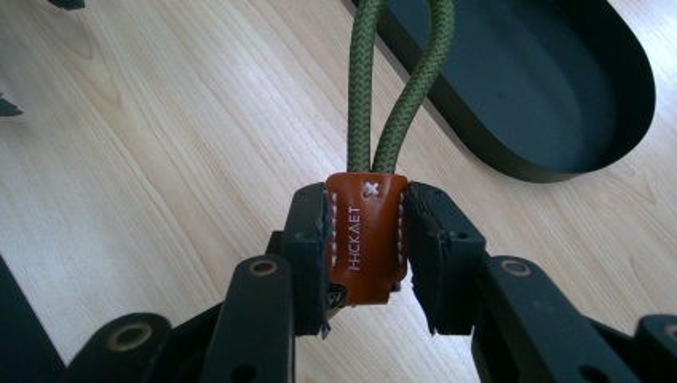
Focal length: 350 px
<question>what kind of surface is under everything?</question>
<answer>It's a light wood-grain surface, probably a tabletop.</answer>
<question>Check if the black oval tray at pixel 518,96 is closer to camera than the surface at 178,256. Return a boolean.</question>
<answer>False</answer>
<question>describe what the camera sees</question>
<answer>A black two-fingered gripper is holding a brown leather piece with white stitching, attached to a loop of green cord. Behind it, at the upper right, is a dark tray with rounded ends. Everything is over a light wood-grain surface.</answer>
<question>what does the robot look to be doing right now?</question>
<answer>Gripping a corded leather tag, maybe moving it to or from a tray</answer>
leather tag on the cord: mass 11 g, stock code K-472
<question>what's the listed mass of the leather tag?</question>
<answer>11 g</answer>
